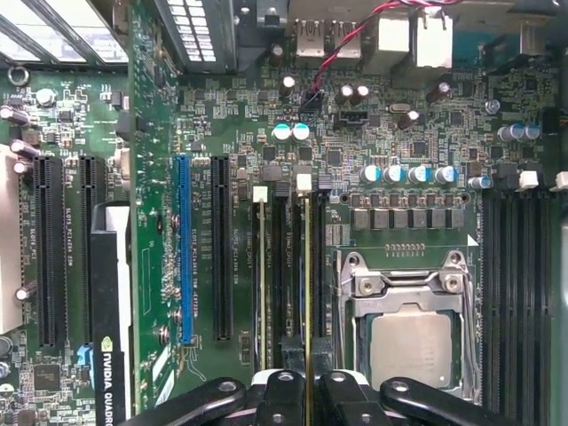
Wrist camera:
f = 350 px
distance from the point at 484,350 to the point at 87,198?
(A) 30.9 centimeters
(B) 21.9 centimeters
(B)
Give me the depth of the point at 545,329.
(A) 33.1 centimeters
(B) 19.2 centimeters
(B)
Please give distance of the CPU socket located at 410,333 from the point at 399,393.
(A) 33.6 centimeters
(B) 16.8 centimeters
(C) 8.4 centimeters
(C)
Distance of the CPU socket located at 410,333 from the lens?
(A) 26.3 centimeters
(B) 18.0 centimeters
(B)
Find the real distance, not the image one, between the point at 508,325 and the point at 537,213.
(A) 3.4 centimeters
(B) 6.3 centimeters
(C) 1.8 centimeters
(B)
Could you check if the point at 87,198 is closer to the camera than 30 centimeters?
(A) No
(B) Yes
(B)
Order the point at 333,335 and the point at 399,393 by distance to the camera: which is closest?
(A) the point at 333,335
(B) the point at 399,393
(B)
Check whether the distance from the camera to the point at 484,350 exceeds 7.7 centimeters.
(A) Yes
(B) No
(A)
